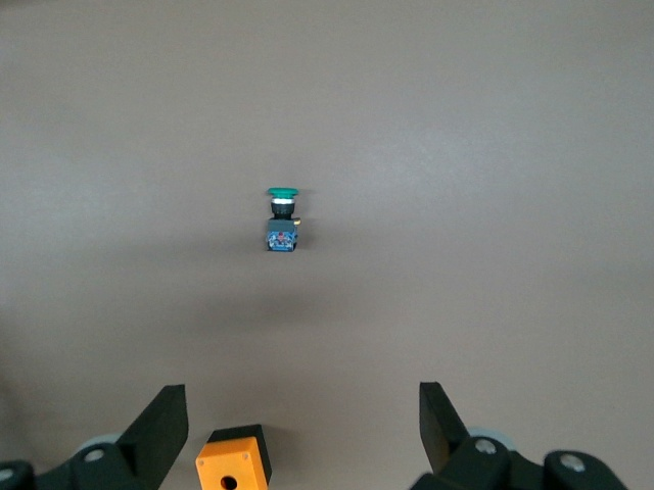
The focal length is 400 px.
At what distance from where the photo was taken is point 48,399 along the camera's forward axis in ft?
1.873

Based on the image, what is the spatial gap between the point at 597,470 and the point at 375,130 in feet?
1.462

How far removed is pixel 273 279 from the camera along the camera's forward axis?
0.526 m

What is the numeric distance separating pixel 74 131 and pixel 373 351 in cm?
49.3

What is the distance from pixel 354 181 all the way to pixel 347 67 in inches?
5.45

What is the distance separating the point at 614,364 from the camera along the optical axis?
0.510m

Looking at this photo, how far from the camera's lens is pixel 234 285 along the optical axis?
1.739 feet

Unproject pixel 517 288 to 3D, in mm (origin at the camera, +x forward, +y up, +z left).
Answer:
(506, -54, -242)

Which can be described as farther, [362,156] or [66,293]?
[66,293]

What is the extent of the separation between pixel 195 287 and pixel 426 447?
1.477 ft

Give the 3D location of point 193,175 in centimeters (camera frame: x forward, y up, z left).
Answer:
(51.4, 9.3, 17.7)

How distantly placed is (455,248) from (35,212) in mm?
565

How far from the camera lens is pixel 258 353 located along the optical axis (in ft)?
1.772

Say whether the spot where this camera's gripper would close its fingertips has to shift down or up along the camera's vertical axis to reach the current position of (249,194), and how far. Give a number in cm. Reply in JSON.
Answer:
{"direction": "up", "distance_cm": 12.7}

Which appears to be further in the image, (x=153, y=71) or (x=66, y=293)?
(x=66, y=293)

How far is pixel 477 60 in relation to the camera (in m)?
0.473

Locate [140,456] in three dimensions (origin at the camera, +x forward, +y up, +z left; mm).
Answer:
(115, -62, 55)

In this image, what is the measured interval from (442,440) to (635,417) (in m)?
0.571

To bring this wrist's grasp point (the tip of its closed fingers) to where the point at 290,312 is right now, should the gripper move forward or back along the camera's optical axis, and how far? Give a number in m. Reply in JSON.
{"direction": "forward", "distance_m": 0.366}

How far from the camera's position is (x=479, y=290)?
20.07 inches

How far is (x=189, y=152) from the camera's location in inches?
20.11

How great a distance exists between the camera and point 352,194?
504 millimetres

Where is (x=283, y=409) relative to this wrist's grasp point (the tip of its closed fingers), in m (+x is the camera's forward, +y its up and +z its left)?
(0.385, -0.168, 0.053)

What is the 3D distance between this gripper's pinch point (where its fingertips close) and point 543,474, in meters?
0.092
